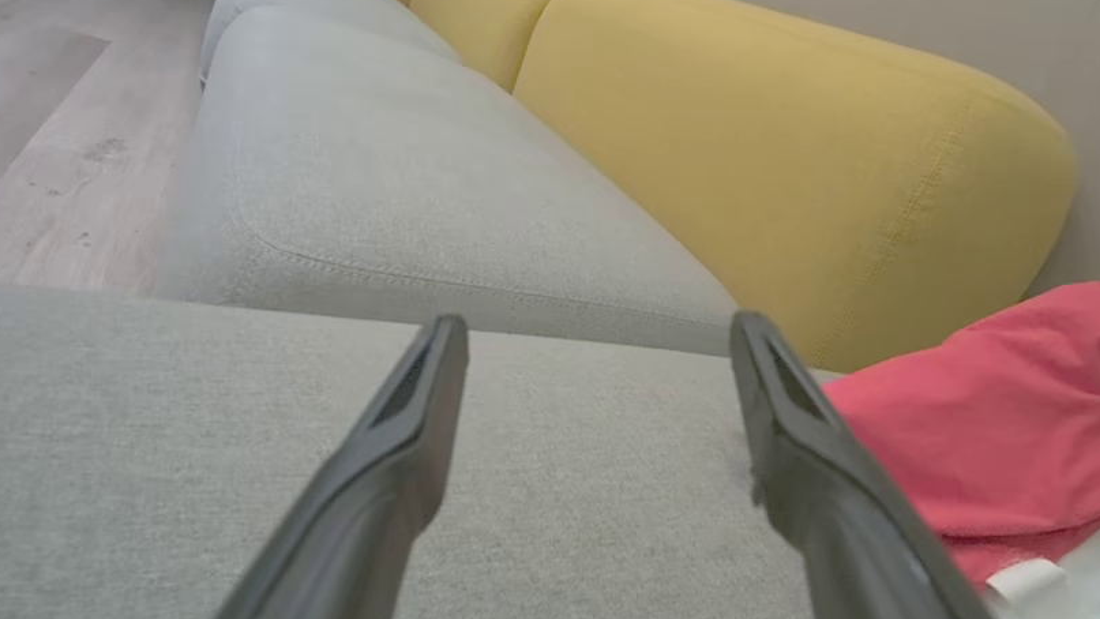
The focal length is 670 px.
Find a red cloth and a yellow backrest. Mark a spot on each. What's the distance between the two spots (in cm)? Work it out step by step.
Red cloth: pixel (1020, 447), depth ≈ 31.2 cm
Yellow backrest: pixel (844, 165), depth ≈ 74.5 cm
Offset across the image ≈ 22.4 cm
Depth offset = 74.5 - 31.2 = 43.3 cm
Straight-line distance = √(offset across the image² + depth offset²) = √(22.4² + 43.3²) = 48.8 cm
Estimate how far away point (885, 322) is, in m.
0.734
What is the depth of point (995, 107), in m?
0.686
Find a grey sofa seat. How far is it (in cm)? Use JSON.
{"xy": [390, 202], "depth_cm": 57.0}
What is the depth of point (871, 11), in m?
1.134
